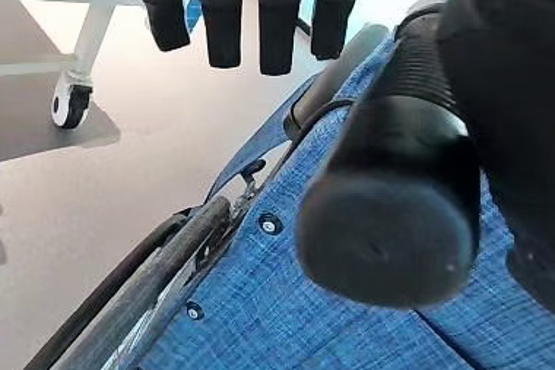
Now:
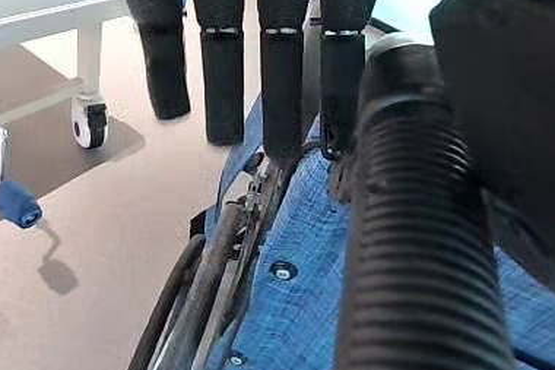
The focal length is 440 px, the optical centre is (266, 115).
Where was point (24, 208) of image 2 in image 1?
out of view
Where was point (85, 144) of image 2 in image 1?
[60, 121]
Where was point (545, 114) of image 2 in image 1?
on the gripper
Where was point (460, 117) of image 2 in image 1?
on the gripper
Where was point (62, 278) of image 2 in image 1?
out of view
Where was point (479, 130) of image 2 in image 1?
on the gripper
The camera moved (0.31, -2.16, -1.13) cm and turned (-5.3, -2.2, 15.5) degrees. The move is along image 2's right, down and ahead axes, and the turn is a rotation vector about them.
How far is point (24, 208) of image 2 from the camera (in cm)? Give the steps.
In image 1: out of view, so can't triangulate
Depth by eye ≈ 50.8 cm
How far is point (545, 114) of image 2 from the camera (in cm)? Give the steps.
In image 1: it moves with the camera, so can't triangulate
Depth by eye ≈ 5.8 cm
